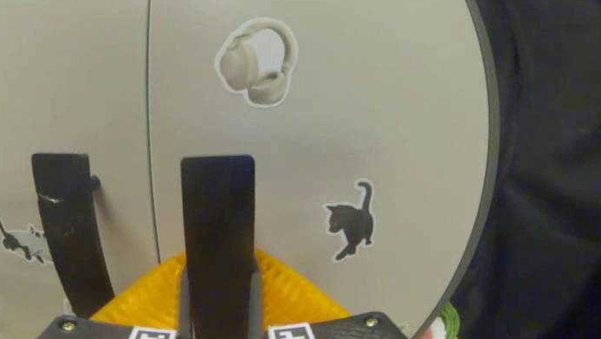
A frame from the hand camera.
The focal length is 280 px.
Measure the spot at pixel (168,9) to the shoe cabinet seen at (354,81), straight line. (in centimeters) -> 9.7 cm
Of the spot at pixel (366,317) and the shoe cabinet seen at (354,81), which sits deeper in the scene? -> The shoe cabinet seen at (354,81)
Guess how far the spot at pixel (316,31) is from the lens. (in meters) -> 0.119 m
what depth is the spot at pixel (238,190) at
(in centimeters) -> 9.8 cm
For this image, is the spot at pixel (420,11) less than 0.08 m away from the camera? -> No
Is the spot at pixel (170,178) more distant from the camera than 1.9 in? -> Yes
